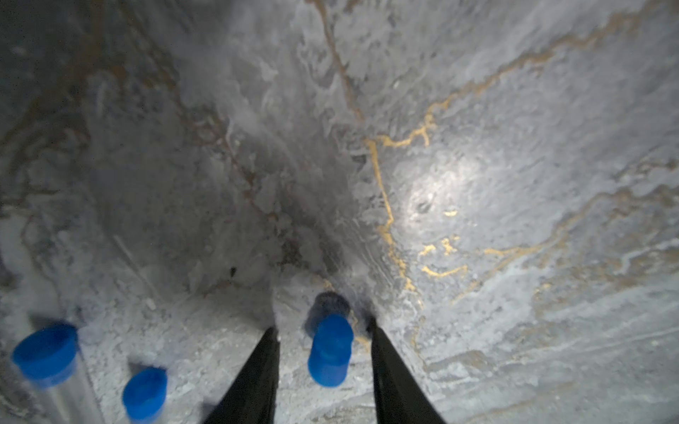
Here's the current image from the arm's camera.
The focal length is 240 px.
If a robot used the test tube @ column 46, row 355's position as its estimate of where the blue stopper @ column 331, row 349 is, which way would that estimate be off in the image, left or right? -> left
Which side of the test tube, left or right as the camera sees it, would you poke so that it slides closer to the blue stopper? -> left
